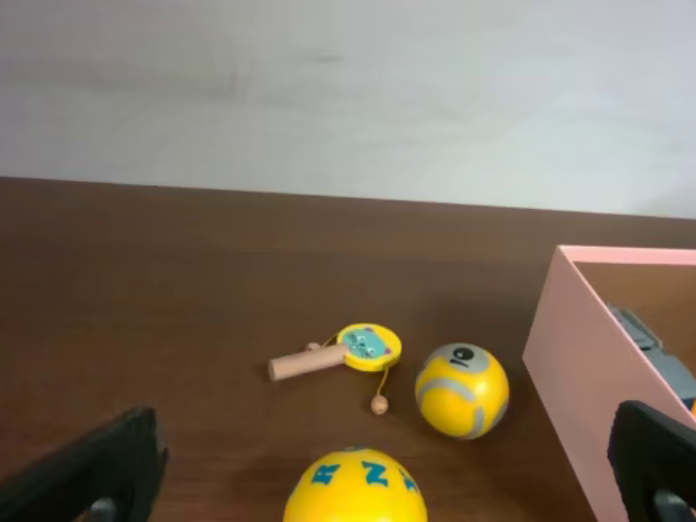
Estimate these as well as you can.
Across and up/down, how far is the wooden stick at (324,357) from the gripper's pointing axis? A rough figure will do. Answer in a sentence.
It's 5 centimeters left and 14 centimeters down.
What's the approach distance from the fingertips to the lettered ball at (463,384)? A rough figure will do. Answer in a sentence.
I'd say 14 centimeters.
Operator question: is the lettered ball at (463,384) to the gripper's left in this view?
no
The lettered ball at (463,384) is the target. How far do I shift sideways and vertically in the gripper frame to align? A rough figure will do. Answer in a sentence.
It's 4 centimeters right and 11 centimeters down.
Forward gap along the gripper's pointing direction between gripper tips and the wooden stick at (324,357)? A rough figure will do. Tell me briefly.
Around 20 centimeters forward.
